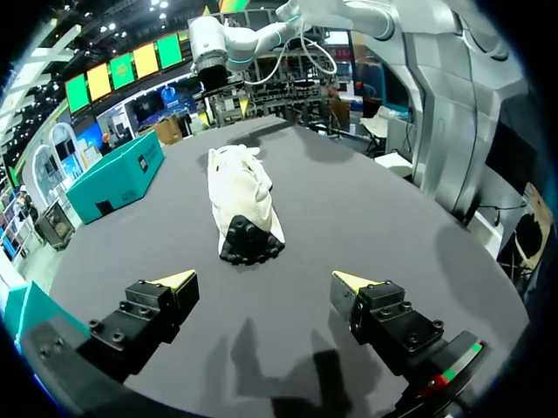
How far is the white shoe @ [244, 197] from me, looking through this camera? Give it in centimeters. 18.7 cm
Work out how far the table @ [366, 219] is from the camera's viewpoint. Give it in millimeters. 262 mm
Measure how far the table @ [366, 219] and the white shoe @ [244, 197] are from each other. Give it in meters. 0.193 m
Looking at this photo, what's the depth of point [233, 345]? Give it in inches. 5.8 in
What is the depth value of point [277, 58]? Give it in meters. 1.887 m
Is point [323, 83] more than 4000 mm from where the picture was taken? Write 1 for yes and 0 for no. 0
